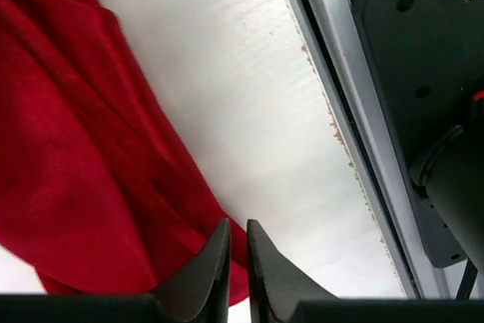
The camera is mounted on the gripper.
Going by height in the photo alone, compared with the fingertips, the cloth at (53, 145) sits higher.
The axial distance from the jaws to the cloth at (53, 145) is 2cm.
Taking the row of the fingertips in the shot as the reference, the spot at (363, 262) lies below it.
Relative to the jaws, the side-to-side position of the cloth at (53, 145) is 7cm to the left.
